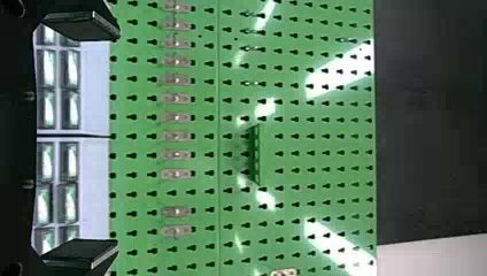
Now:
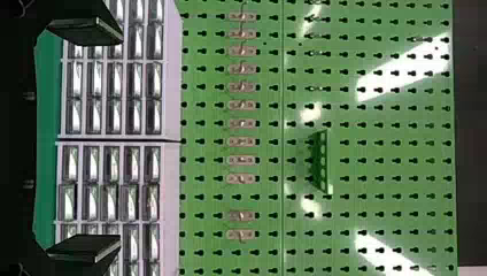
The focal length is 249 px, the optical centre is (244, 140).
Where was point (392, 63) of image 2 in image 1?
[322, 61]
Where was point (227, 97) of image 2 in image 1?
[161, 90]
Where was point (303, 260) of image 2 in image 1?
[241, 251]
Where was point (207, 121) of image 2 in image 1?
[139, 115]
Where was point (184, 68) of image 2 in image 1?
[113, 58]
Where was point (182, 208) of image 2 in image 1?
[112, 207]
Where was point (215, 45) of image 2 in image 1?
[147, 35]
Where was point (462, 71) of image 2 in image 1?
[380, 71]
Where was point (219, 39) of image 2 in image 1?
[152, 29]
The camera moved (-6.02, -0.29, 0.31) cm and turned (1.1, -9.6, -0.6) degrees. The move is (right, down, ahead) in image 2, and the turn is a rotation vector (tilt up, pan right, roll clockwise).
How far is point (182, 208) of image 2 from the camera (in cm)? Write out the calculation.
Same point in image 1: (112, 207)
Lens distortion: small
With the camera's turn undone = (112, 207) rotated by (-1.1, 9.6, 0.6) degrees = (160, 206)
Parallax in x = 160 − 182 = -22 px
Pixels from centre = 160 − 244 = -84 px
Depth = (focal length × move right − pixels from centre × move ahead) / parallax = (249 × (-6.02) − (-84) × 0.31) / (-22) = (-1498.98 − (-26.04)) / (-22) = -1472.94 / (-22) = 67.0 cm
